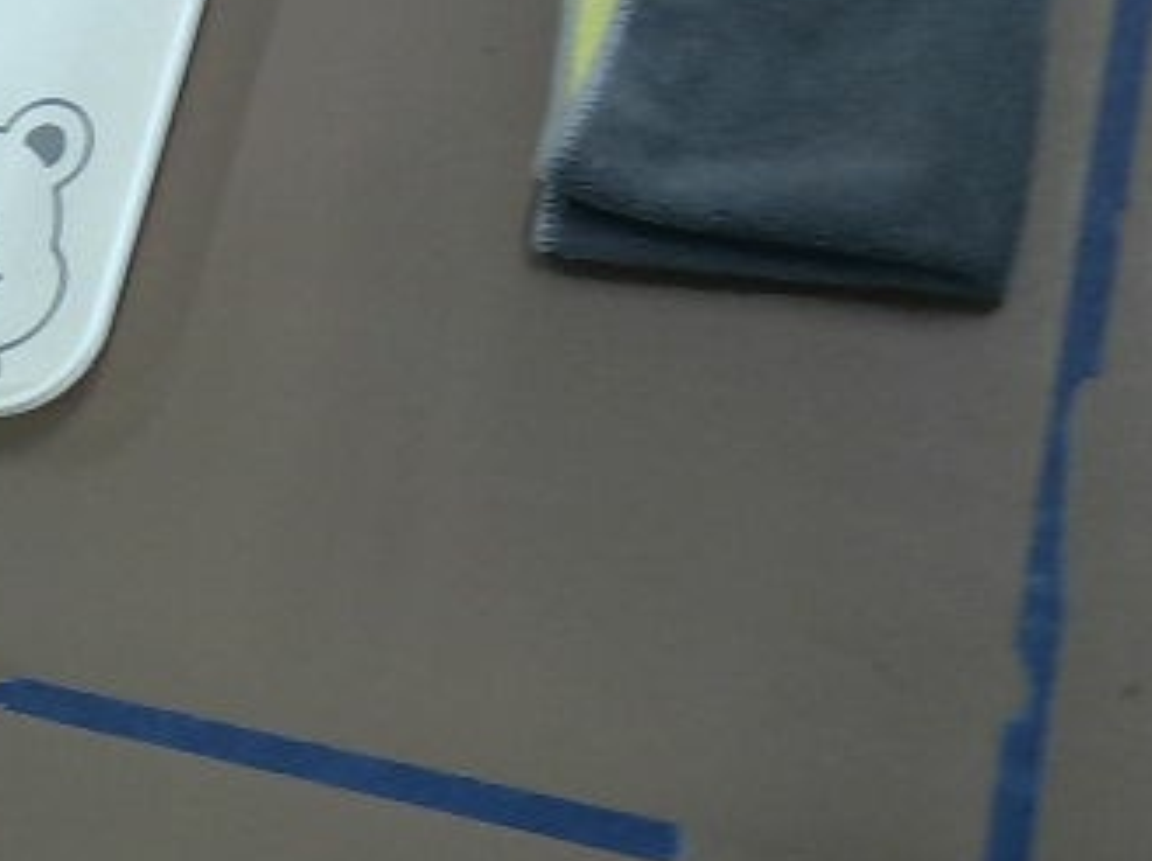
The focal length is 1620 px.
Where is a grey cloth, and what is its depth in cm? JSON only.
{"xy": [803, 110], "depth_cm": 41.5}
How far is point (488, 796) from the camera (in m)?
0.40
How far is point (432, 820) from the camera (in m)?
0.40
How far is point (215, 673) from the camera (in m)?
0.43
